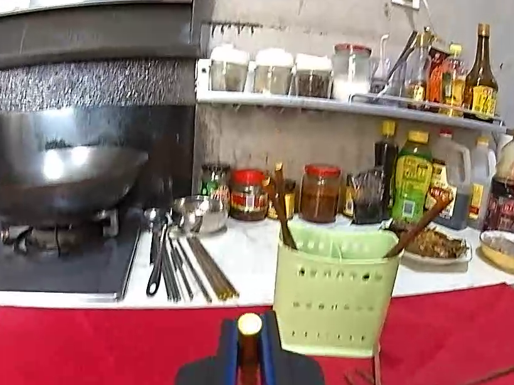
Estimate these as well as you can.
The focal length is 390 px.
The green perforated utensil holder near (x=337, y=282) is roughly 134 mm across.
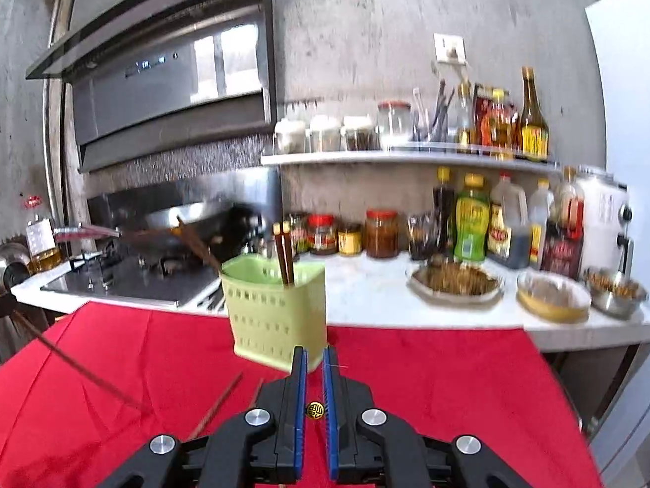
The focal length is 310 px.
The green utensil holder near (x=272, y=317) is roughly 142 mm across.
